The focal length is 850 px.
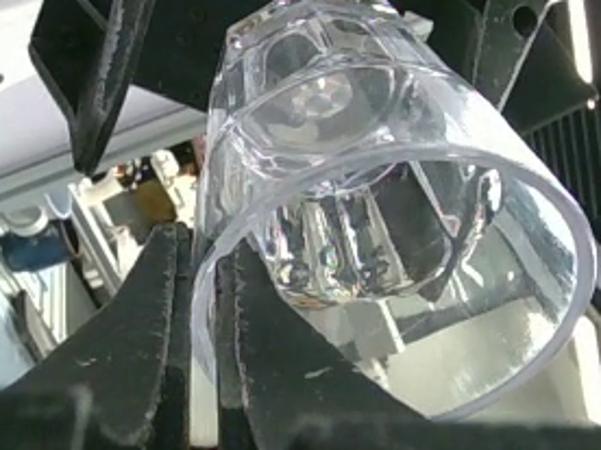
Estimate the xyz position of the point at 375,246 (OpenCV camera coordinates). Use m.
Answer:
(0.014, 0.004, 0.164)

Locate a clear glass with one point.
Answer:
(397,177)

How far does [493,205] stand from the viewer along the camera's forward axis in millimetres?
157

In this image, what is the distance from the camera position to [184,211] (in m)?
1.508

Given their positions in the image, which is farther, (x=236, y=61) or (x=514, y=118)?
(x=514, y=118)

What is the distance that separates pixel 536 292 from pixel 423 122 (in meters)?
0.041

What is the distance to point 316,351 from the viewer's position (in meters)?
0.092

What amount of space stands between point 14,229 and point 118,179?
0.512 m

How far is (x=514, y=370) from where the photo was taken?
14.8cm

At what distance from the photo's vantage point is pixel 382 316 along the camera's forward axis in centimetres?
16.1

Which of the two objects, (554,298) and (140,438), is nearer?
(140,438)

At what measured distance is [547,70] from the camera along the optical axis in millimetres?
956

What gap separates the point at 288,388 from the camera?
81 mm

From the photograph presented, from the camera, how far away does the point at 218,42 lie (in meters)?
0.241

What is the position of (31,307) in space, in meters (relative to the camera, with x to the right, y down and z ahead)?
(-0.317, 0.098, 0.989)

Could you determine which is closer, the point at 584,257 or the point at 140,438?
the point at 140,438

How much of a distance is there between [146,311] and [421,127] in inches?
1.96

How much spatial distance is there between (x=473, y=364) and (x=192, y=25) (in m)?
0.133
